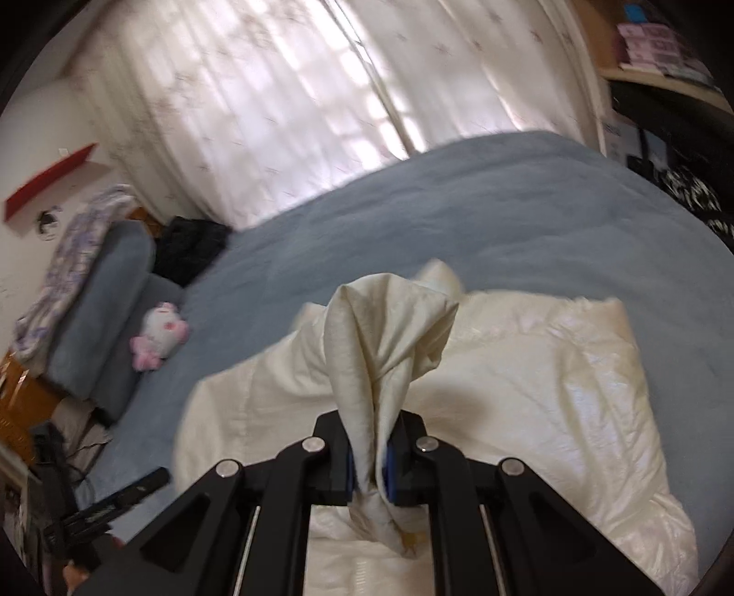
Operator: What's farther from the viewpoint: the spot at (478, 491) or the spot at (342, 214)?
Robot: spot at (342, 214)
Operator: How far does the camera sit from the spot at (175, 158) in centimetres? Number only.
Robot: 95.3
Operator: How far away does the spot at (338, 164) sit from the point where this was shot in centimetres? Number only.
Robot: 106.5
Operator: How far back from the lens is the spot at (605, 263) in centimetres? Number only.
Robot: 28.1
